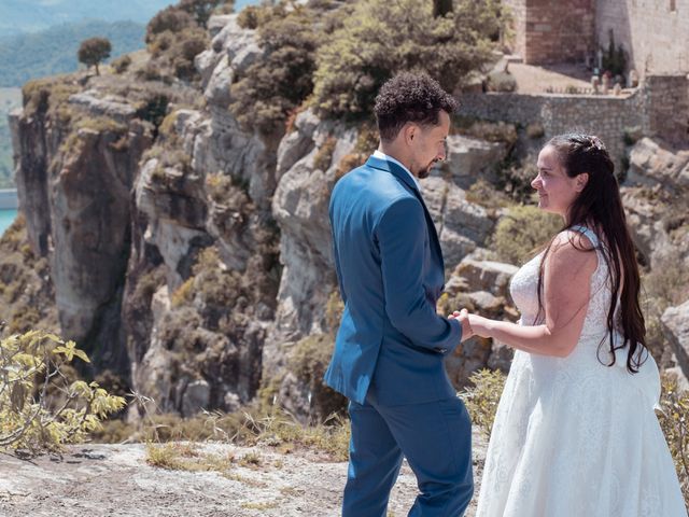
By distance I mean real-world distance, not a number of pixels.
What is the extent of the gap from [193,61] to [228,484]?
33.1 meters

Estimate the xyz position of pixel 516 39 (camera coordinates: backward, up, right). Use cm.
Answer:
(-2517, 481, 377)

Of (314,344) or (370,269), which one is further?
(314,344)

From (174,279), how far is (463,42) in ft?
40.7

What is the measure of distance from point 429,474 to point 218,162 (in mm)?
22819

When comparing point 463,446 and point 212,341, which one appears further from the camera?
point 212,341

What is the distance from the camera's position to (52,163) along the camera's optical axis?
35.9 m

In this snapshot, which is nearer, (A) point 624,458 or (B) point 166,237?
(A) point 624,458

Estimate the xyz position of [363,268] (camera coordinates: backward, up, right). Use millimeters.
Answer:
(-3977, -35, 65)

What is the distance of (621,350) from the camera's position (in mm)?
4168

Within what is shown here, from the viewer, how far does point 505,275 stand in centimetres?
1449

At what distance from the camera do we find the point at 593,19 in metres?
24.7

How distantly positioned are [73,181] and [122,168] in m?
1.48

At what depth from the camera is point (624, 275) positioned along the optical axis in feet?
13.5

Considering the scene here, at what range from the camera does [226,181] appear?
25.6 metres

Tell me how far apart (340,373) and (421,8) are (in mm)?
16900

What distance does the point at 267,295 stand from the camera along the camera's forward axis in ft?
81.2

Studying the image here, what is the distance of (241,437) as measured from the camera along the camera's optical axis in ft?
23.5

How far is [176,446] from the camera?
616 centimetres

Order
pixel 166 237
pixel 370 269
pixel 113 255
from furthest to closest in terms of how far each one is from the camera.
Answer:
pixel 113 255, pixel 166 237, pixel 370 269

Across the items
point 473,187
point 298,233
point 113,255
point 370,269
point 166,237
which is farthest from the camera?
point 113,255

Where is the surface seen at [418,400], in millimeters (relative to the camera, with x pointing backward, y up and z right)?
(-3945, -487, 254)

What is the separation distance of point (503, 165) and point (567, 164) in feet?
48.9
